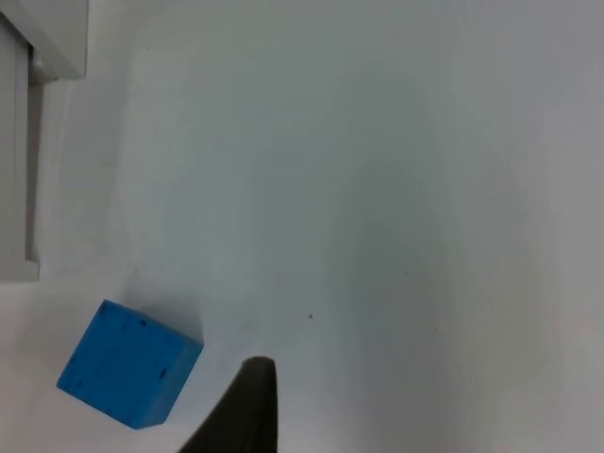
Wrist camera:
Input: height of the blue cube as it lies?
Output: 0.050 m
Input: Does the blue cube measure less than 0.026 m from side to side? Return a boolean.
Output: false
